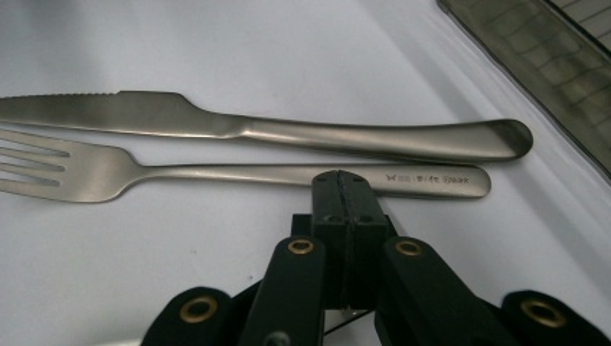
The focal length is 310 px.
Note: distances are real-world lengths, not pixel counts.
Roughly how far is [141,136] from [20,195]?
0.162ft

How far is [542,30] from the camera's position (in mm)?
111

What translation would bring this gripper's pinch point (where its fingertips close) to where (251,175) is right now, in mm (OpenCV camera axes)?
(-29, -6, 5)

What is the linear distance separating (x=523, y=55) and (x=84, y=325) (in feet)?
0.606

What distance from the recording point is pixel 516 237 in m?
0.108

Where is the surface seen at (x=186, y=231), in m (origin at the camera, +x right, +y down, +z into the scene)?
(-0.042, 0.021, 0.112)

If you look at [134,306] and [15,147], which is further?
[15,147]

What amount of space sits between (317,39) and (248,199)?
80 mm

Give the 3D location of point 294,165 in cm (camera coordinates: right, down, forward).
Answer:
(-0.4, -0.3, 11.8)

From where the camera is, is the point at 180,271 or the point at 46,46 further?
the point at 46,46

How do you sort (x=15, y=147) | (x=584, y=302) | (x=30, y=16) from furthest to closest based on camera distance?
1. (x=30, y=16)
2. (x=15, y=147)
3. (x=584, y=302)

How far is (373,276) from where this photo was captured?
0.073 m

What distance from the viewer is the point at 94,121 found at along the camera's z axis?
0.126 meters

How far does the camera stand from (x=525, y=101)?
0.418 ft

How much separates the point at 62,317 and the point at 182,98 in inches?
3.46

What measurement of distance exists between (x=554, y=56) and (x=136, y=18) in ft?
0.585

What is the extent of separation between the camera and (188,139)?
4.88 inches

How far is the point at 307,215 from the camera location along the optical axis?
0.284ft

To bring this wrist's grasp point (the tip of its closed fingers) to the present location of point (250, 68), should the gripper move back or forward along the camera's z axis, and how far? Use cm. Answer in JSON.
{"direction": "forward", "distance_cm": 2.5}

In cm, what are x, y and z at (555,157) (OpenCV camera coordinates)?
(9.5, -0.6, 11.8)

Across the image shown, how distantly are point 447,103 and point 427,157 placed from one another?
1.17 inches

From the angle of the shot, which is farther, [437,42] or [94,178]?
[437,42]

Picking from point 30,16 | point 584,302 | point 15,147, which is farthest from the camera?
point 30,16

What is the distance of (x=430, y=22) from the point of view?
14.5cm

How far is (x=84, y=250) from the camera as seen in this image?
110 millimetres

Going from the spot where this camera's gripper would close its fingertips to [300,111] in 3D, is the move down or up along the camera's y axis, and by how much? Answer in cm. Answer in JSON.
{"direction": "up", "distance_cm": 3.2}

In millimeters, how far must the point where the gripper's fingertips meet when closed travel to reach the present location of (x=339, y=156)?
15
